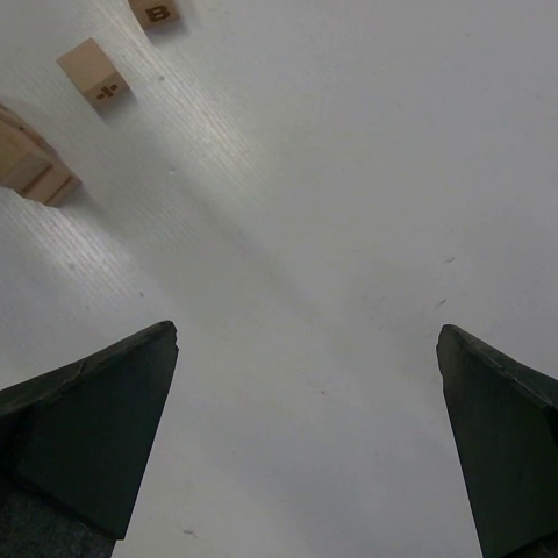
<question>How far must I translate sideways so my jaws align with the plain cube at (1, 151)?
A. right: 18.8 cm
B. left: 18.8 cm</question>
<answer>B. left: 18.8 cm</answer>
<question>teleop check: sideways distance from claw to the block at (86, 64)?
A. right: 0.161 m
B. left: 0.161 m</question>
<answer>B. left: 0.161 m</answer>
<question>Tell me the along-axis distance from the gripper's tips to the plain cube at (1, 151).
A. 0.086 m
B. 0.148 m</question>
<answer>B. 0.148 m</answer>
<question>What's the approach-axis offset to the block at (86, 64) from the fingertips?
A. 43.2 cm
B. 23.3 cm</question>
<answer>B. 23.3 cm</answer>
